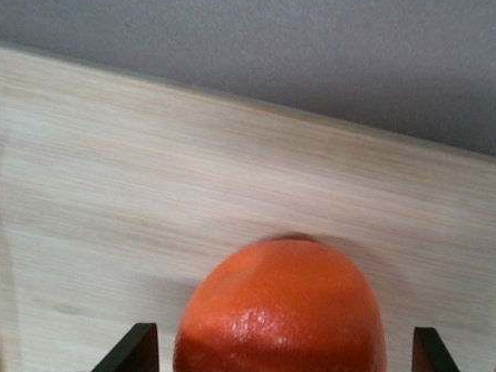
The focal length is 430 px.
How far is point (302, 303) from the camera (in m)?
0.136
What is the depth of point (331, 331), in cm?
13.4
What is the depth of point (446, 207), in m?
0.169
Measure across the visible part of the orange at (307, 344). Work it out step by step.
Physical size: about 7.0 cm
Edge pixels: (176, 344), (385, 344)
Size in the image = 385 - 176 = 209 px
